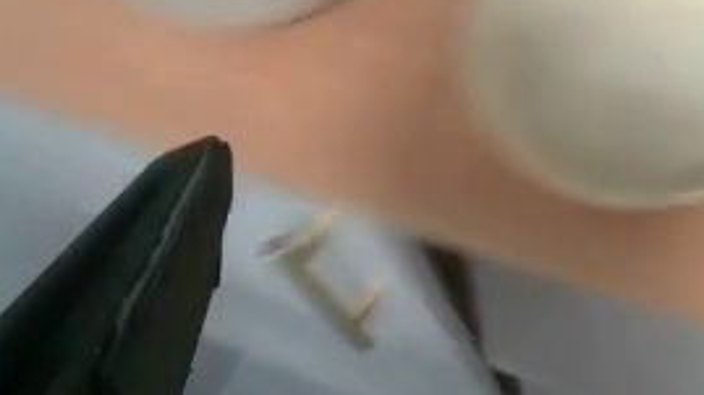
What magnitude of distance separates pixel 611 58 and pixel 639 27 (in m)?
0.020

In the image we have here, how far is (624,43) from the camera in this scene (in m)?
0.335

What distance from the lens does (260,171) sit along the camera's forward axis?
1.171ft

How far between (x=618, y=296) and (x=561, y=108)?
8.4 centimetres

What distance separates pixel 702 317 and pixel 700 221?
0.122 feet

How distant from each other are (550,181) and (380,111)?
8.5cm

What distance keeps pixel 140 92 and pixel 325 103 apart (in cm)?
9.0

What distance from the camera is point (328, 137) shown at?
356 millimetres

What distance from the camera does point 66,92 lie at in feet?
1.358

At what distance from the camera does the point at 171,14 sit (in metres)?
0.374

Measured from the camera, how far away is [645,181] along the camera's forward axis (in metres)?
0.300

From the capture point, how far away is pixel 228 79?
1.276 feet

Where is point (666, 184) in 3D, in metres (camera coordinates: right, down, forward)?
(0.113, -0.005, 0.296)

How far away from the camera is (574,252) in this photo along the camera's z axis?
0.296 metres

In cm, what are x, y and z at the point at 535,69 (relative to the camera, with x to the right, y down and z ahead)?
(7.5, -5.3, 34.3)

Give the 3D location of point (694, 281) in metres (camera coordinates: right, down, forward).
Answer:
(0.116, 0.029, 0.276)

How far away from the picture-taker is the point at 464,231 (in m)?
0.313

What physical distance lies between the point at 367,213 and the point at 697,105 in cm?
13.3
